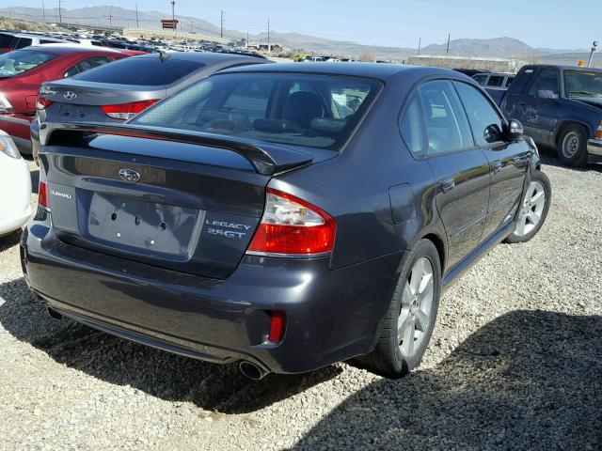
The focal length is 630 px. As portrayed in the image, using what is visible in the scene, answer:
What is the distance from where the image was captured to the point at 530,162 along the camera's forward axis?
5.45 meters

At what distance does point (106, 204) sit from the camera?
285cm

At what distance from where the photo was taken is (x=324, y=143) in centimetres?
300

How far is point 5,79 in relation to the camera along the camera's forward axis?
8.20 meters

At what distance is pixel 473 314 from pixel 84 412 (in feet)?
8.55

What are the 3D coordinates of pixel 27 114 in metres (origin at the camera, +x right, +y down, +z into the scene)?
(-3.43, -1.40, 7.91)

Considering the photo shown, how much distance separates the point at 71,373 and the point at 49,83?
14.3ft

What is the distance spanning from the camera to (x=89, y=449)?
2652 millimetres

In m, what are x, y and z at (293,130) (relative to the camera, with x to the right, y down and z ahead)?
(-0.04, -0.49, 3.24)

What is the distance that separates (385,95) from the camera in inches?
130

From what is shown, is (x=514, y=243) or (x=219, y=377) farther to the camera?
(x=514, y=243)

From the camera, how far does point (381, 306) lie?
2924 millimetres

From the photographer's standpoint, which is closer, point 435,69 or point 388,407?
point 388,407

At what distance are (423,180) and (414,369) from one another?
3.43 feet

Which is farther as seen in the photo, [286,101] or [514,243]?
[514,243]

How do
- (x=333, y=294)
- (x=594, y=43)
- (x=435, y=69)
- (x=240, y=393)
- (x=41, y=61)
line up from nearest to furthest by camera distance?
(x=333, y=294)
(x=240, y=393)
(x=435, y=69)
(x=41, y=61)
(x=594, y=43)

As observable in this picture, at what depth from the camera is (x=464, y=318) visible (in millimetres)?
4223

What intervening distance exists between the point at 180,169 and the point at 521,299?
3043 mm

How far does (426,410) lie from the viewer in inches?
120

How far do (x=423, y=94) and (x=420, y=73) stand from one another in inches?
5.5

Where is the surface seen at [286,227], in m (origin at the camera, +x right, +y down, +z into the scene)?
(-0.06, 0.01, 2.52)

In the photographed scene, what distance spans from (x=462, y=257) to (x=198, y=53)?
460 centimetres

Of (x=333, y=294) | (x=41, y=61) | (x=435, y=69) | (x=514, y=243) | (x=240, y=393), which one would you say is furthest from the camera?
(x=41, y=61)
